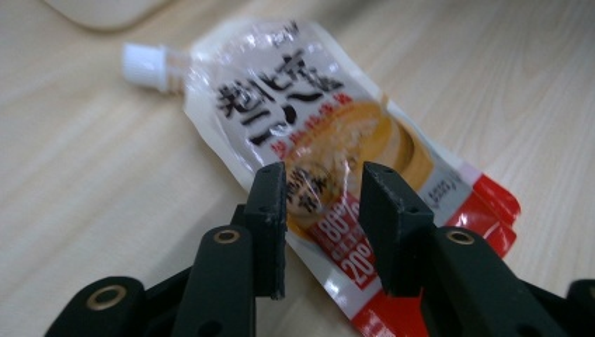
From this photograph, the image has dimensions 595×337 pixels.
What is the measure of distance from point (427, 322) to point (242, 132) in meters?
0.095

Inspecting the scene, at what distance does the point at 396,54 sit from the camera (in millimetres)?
179

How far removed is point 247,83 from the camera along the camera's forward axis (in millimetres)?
145

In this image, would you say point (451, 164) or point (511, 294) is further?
point (451, 164)

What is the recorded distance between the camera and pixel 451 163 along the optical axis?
0.439 feet

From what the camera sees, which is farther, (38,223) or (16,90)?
(16,90)

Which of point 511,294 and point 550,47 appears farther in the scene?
point 550,47

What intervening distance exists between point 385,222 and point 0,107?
0.170 metres

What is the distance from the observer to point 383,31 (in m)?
0.186

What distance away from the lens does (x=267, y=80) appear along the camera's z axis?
149 mm

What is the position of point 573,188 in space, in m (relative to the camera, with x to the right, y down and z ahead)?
(0.142, 0.010, 0.155)

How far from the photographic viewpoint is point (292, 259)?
12.4cm

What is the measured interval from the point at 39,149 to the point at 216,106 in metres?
0.077

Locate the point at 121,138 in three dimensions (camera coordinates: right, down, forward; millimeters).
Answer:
(-79, -14, 136)

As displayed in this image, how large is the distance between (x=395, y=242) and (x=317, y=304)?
0.059 metres

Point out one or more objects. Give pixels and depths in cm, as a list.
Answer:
- flat glossy spout pouch [330, 141]: 12.8 cm

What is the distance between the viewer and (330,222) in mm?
115

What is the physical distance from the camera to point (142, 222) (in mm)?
123
